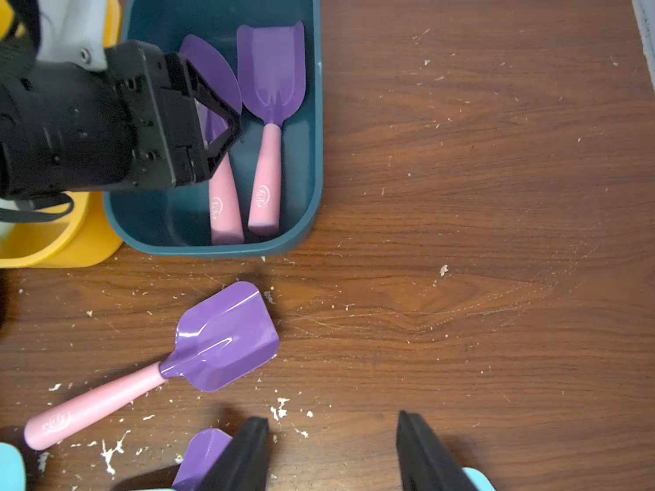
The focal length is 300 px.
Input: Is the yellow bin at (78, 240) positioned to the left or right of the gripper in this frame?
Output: The yellow bin at (78, 240)? left.
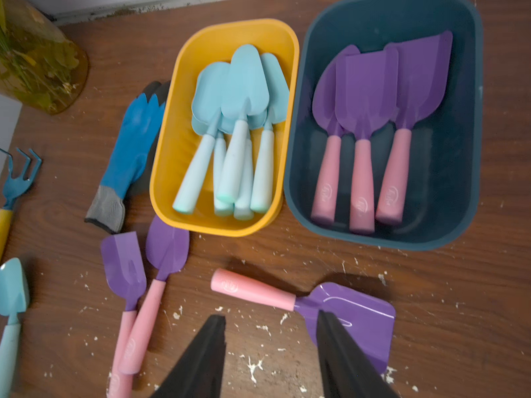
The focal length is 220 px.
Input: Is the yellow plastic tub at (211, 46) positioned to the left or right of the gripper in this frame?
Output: The yellow plastic tub at (211, 46)? left.
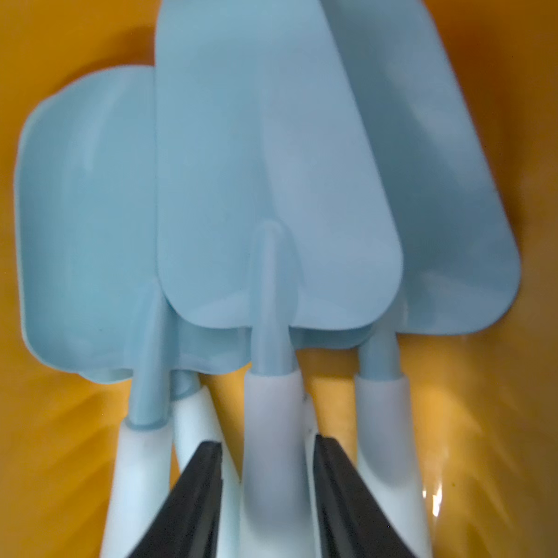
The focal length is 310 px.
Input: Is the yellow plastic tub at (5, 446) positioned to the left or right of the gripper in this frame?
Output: The yellow plastic tub at (5, 446)? left.
